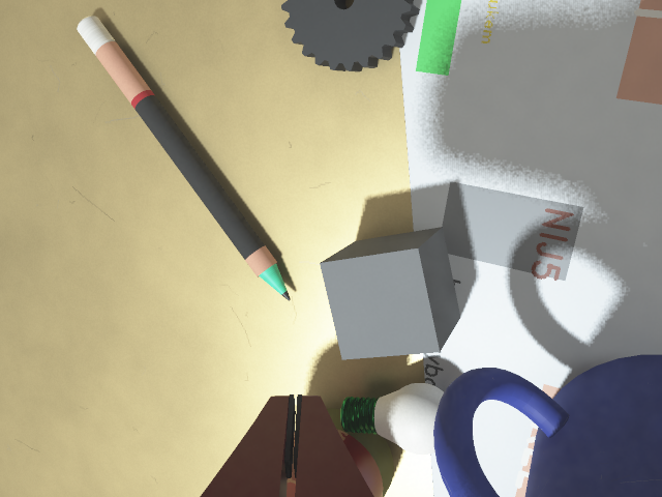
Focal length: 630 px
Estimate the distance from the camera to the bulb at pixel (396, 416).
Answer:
Somewhere near 227 millimeters.
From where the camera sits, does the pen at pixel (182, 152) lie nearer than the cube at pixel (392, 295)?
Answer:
no
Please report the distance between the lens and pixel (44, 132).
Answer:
290 millimeters.
